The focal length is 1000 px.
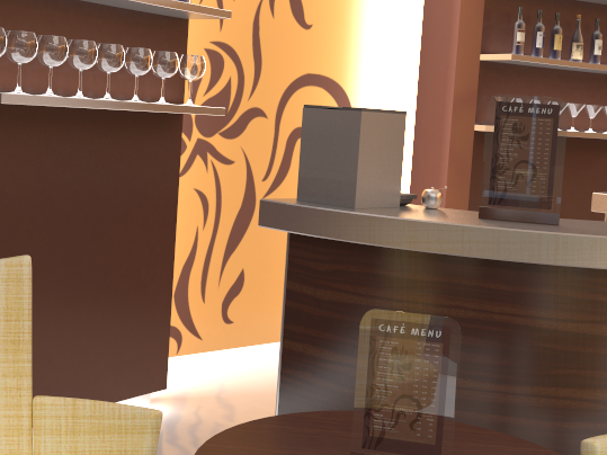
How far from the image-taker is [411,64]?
6.70 meters

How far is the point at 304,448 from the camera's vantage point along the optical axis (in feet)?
7.25

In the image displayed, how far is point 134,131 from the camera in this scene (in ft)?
14.0

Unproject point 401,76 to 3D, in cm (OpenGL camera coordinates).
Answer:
(65, 101, -665)

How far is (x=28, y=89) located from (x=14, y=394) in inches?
64.2

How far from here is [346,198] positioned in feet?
11.1

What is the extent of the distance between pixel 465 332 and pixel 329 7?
340cm

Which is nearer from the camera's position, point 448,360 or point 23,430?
point 448,360

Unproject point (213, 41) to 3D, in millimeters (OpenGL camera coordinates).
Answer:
(-504, 1043, -5528)

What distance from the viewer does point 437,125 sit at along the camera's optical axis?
283 inches

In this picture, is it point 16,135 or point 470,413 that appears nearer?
point 470,413

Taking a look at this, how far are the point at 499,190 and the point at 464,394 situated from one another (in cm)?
67

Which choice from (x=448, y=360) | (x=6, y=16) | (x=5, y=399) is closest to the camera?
(x=448, y=360)

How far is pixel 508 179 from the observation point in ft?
10.9

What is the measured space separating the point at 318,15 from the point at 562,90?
5.41 feet

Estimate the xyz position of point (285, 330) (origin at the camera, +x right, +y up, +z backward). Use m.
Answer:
(-0.06, -0.36, -3.52)

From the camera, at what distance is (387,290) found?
10.7 feet

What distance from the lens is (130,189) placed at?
14.0 feet

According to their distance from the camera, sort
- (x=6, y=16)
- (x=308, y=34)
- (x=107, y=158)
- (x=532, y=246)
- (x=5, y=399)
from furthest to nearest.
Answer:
1. (x=308, y=34)
2. (x=107, y=158)
3. (x=6, y=16)
4. (x=532, y=246)
5. (x=5, y=399)

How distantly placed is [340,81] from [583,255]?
3.42 m

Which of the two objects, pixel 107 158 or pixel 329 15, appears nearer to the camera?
pixel 107 158

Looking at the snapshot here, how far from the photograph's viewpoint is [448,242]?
3123 mm

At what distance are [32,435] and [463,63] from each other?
168 inches
